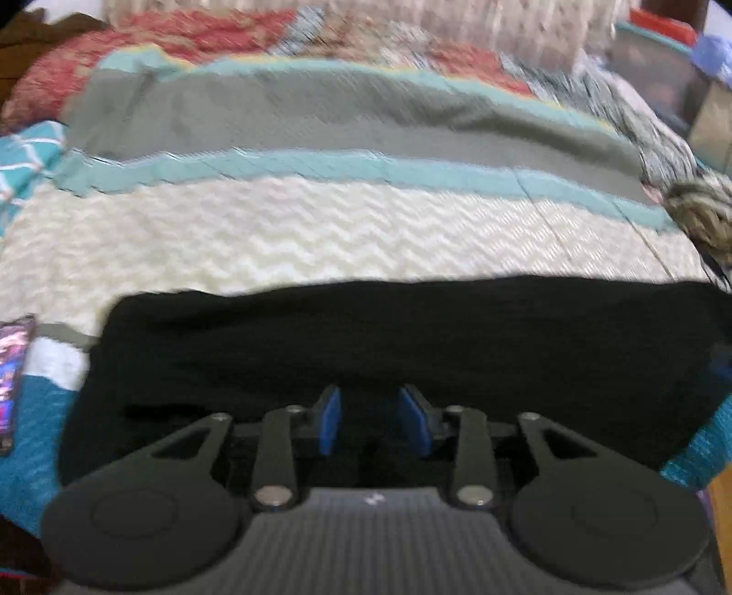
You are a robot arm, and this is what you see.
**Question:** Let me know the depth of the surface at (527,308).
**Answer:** ~10.9in

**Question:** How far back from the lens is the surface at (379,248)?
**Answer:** ~13.7in

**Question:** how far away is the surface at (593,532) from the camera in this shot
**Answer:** ~1.7in

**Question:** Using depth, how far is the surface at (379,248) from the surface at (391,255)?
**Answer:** ~0.6in

